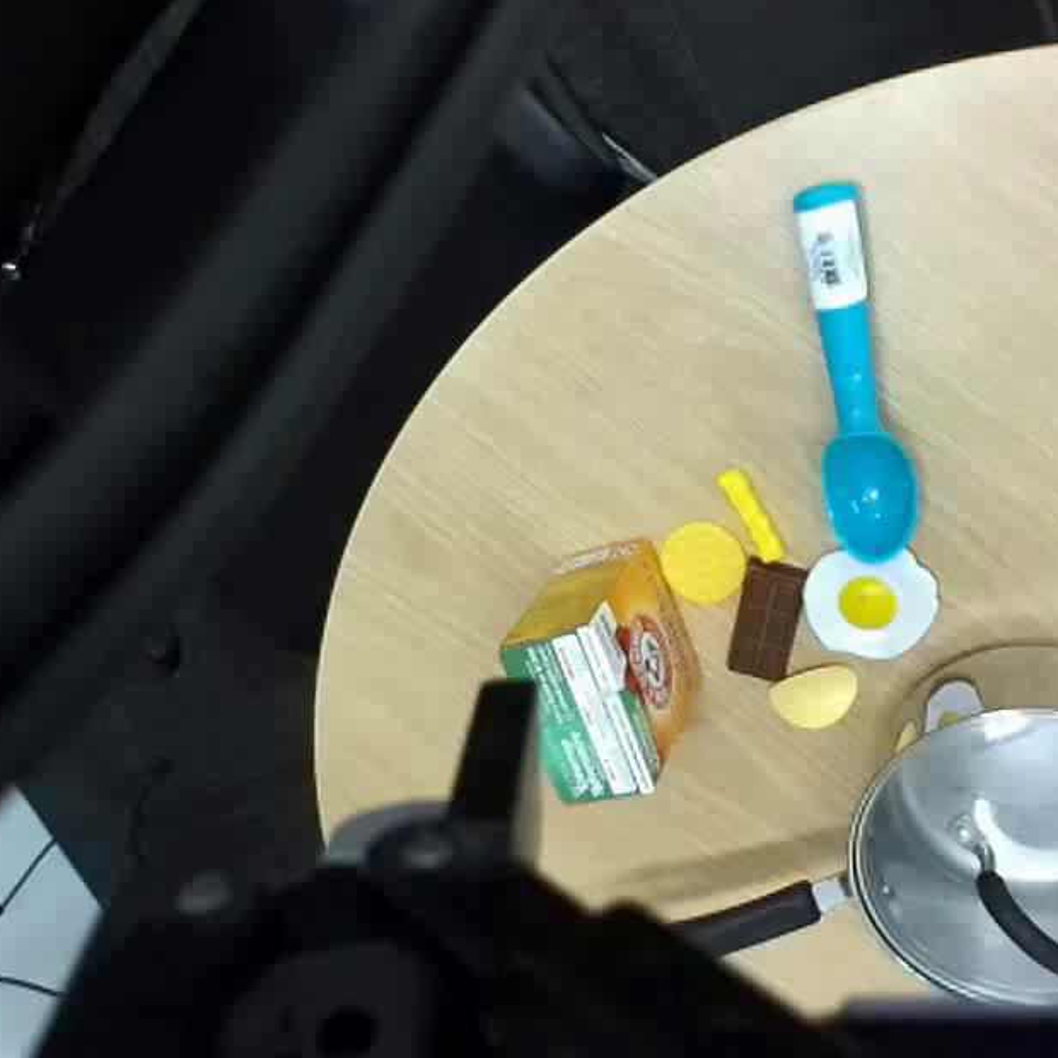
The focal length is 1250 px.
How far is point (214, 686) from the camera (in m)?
1.696
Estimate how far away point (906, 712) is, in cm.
68.1
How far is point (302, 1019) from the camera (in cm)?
11.2
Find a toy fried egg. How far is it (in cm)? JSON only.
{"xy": [869, 601], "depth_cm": 65.6}
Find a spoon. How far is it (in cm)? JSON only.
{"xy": [869, 482], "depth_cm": 61.3}
